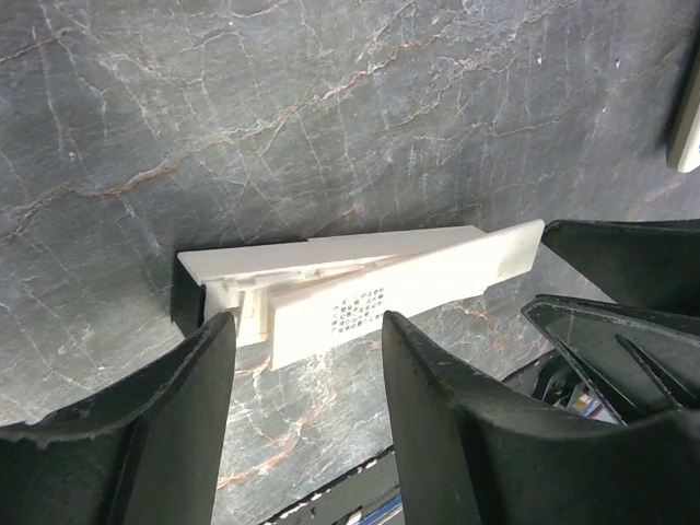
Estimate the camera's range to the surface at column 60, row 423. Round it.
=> The camera is 0.06 meters from the surface at column 60, row 423.
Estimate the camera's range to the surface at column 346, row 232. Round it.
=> The camera is 0.20 meters from the surface at column 346, row 232.
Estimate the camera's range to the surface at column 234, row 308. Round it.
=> The camera is 0.15 meters from the surface at column 234, row 308.
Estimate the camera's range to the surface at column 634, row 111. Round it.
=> The camera is 0.30 meters from the surface at column 634, row 111.
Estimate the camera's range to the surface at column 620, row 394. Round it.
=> The camera is 0.21 meters from the surface at column 620, row 394.
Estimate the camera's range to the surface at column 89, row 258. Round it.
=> The camera is 0.13 meters from the surface at column 89, row 258.
